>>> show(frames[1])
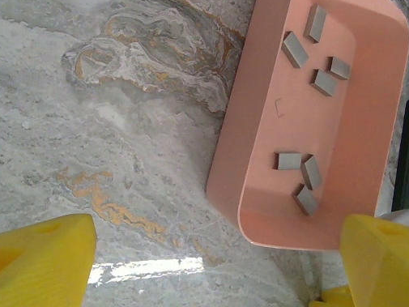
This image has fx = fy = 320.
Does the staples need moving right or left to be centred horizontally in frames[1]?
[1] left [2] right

1

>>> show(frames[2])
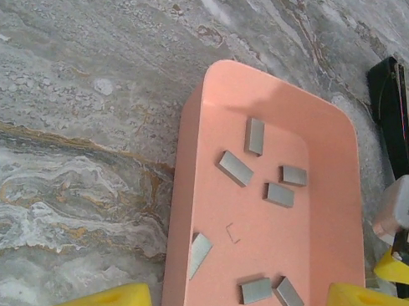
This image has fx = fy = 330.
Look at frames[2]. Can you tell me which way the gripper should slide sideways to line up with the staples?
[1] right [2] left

1

